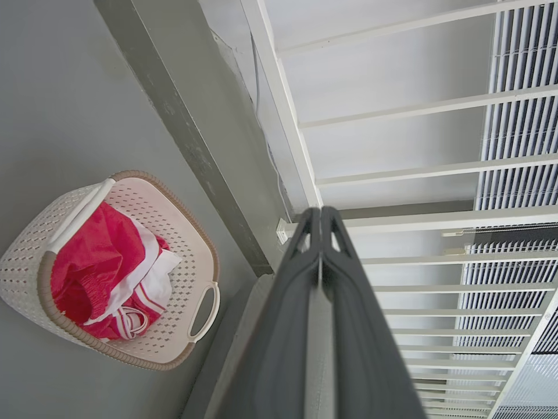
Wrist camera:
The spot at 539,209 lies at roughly 77 cm from the camera.
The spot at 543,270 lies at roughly 98 cm from the camera.
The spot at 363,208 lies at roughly 121 cm from the camera.
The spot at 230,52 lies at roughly 87 cm from the camera.
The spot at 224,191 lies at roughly 78 cm from the camera.
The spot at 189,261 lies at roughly 59 cm from the camera.
